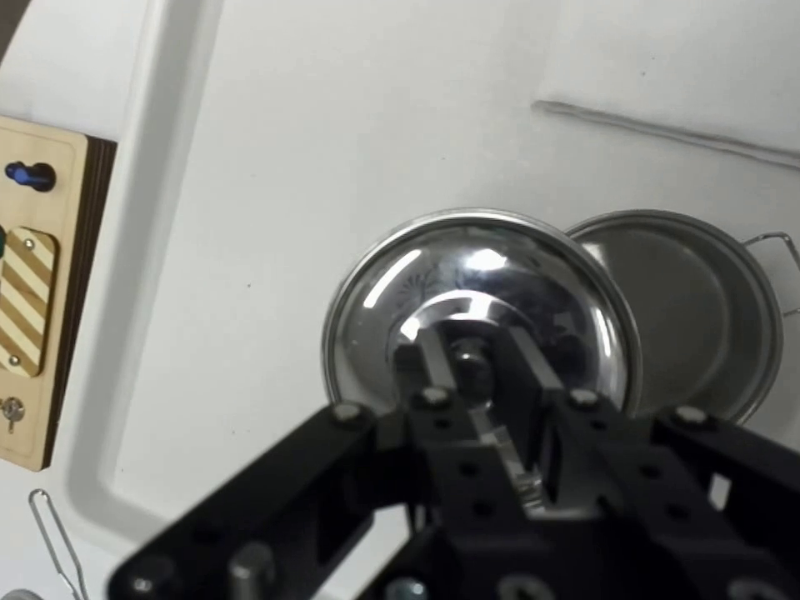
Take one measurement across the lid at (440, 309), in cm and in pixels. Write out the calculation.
Actual size ≈ 8.8 cm
Endpoints: (328, 313), (626, 305)
Size in pixels = √((626 - 328)² + (313 - 305)²) = 298 px
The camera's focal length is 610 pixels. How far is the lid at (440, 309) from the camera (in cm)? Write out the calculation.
Distance from the camera = focal length · actual size / size in pixels = 610 · 8.8 / 298 = 18.0 cm
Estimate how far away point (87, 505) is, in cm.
36.4
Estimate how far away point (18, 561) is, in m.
0.414
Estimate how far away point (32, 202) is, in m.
0.339
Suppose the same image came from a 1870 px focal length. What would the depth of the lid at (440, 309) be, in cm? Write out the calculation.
Distance from the camera = focal length · actual size / size in pixels = 1870 · 8.8 / 298 = 55.2 cm
